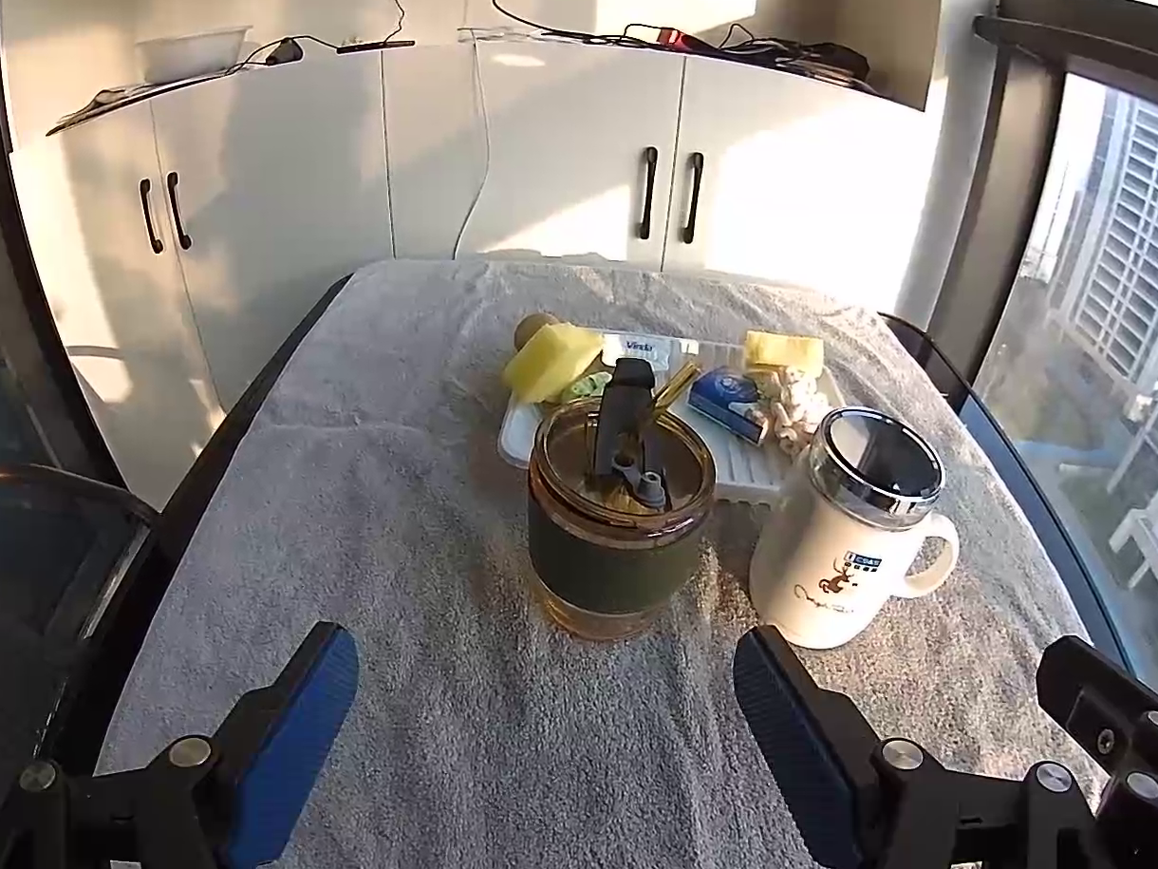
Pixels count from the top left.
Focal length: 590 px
If this photo were rotated 90 degrees clockwise, would the yellow sponge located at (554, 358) be below or above the metal lid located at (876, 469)?
=> Above
To set a cup down right next to the metal lid, which side of the image should it go on, right or left?
=> Right
